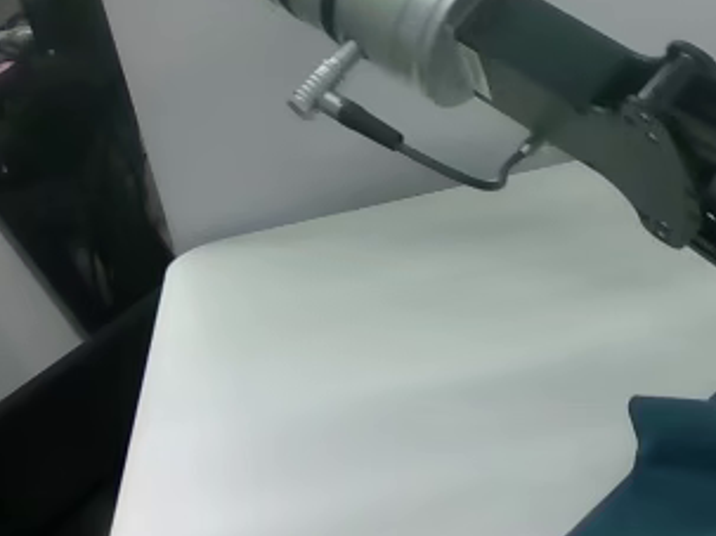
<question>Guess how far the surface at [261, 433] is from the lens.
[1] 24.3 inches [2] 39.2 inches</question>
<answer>[1] 24.3 inches</answer>
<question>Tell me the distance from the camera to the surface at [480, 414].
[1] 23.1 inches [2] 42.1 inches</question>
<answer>[1] 23.1 inches</answer>
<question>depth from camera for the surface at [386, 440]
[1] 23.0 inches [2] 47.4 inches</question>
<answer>[1] 23.0 inches</answer>
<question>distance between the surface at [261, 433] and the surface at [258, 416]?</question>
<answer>0.6 inches.</answer>
